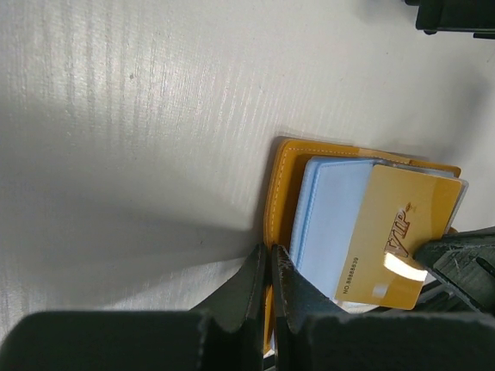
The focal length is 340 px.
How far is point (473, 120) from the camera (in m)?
0.266
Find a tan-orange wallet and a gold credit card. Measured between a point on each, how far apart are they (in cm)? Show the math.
Tan-orange wallet: at (293, 154), depth ≈ 14.2 cm
Gold credit card: at (406, 207), depth ≈ 19.3 cm
Gap across the image ≈ 7.1 cm
Depth gap = 19.3 - 14.2 = 5.1 cm
Total distance = √(gap across the image² + depth gap²) = √(7.1² + 5.1²) = 8.7 cm
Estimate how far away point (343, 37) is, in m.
0.137
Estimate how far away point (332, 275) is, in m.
0.191
